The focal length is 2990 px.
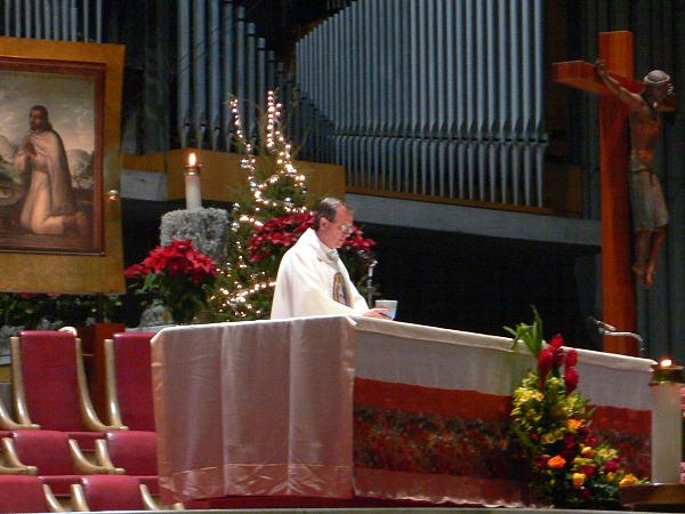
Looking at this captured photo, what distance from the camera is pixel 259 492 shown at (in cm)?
1029

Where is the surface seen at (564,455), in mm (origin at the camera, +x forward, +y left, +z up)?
(10499, -779, -695)

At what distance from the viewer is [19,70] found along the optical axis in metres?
16.4

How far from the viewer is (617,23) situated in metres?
23.9

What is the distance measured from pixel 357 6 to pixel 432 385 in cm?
1291

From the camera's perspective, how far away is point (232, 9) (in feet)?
72.5

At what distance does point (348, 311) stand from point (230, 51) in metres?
9.60

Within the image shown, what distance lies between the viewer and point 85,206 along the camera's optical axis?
16.5 meters

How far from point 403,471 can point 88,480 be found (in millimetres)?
2312

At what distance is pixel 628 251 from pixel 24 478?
459cm

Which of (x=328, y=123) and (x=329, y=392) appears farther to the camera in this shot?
(x=328, y=123)

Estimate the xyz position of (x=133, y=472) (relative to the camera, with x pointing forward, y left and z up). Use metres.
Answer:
(13.48, 0.94, -0.97)

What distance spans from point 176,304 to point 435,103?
695 cm

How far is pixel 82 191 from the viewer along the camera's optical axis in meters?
16.5

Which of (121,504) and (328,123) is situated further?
(328,123)

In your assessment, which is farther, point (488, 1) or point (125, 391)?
point (488, 1)

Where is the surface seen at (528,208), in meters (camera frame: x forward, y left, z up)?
(23.13, -1.43, 0.37)

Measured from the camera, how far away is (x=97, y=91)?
650 inches

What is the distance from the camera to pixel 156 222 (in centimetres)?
2248

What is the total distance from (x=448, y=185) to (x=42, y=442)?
9.67m

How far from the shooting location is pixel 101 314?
16.9 m

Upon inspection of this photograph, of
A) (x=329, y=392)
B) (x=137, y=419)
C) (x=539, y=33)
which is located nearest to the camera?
(x=329, y=392)

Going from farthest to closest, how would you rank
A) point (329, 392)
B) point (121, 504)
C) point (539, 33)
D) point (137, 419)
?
point (539, 33), point (137, 419), point (121, 504), point (329, 392)
